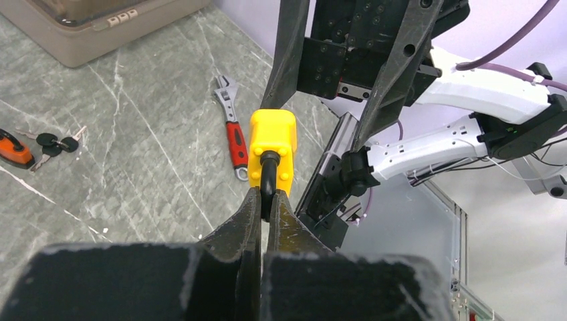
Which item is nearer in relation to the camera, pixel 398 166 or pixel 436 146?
pixel 436 146

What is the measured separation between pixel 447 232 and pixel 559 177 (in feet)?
1.056

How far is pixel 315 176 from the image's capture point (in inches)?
27.29

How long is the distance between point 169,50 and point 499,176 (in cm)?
107.3

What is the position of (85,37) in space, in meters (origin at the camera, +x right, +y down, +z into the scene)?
(-0.305, -0.194, 0.443)

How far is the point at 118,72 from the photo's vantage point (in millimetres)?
540

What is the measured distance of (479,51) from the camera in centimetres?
63.1

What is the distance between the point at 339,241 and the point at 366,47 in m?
0.497

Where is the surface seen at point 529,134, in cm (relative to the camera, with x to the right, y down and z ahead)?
(36.2, -4.0, 41.7)

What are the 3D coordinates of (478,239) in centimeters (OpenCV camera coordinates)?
(83.2, 32.9, 121.5)

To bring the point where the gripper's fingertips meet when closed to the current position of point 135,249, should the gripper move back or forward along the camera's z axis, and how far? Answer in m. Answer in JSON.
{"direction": "back", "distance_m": 0.115}

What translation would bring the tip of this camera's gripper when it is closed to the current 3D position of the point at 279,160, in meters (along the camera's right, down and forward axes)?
(0.004, -0.019, 0.005)

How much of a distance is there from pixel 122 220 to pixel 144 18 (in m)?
0.372

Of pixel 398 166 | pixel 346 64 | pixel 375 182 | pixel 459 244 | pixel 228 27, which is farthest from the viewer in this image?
pixel 459 244

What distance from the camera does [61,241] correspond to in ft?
1.285

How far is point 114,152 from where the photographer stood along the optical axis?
47.7cm

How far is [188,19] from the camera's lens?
2.275 feet

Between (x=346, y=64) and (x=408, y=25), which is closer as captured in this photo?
(x=408, y=25)

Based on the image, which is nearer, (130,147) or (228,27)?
(130,147)

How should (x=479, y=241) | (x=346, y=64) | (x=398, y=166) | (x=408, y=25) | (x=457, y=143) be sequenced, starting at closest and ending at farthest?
(x=408, y=25), (x=346, y=64), (x=457, y=143), (x=398, y=166), (x=479, y=241)

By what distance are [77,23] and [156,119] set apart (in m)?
0.185

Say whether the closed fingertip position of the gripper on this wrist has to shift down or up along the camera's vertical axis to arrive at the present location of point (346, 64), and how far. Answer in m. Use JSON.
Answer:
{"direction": "up", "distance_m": 0.103}

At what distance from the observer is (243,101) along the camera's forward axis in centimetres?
67.6

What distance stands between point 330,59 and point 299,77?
33 millimetres

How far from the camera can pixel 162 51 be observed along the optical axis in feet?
2.014

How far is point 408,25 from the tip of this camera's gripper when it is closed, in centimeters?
15.5

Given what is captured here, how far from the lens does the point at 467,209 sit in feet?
3.572
